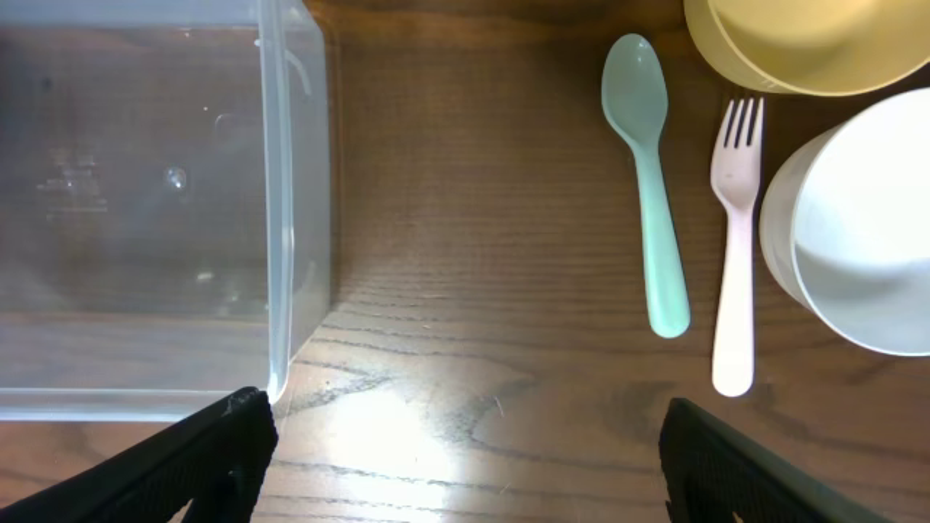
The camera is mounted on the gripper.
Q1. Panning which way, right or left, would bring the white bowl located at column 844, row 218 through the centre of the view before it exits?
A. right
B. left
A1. A

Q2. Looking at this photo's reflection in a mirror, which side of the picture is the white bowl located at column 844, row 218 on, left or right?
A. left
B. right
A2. A

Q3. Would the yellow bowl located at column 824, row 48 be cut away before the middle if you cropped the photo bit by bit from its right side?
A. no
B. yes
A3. B

